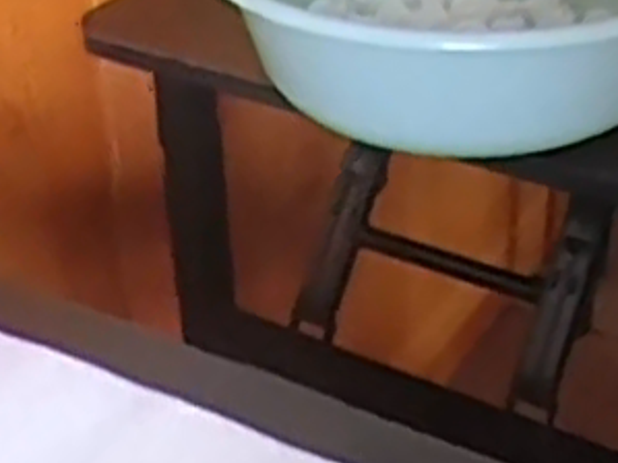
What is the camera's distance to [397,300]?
1.53 m

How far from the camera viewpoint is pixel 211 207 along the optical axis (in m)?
0.86

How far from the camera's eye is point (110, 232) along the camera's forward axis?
38.19 inches

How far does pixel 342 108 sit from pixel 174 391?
0.701 ft

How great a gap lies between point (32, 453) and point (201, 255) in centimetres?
41.0

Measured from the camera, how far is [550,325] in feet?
2.59

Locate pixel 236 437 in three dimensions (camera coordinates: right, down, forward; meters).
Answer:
(-0.026, 0.075, 0.472)

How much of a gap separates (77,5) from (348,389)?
0.31 m

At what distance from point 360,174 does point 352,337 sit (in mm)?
726

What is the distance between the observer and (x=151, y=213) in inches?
37.50

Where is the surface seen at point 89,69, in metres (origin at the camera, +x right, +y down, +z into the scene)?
(-0.149, -0.111, 0.870)

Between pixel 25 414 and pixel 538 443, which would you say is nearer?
pixel 25 414

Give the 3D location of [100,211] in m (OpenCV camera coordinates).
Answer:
(-0.157, -0.015, 0.970)

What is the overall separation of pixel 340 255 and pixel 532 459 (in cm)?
18.6

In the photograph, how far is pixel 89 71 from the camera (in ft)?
2.86

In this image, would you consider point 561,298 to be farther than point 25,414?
Yes

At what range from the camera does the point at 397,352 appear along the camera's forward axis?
62.32 inches

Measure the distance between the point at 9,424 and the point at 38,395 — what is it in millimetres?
18

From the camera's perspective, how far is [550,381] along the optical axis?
2.625ft

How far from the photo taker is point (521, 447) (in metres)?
0.80
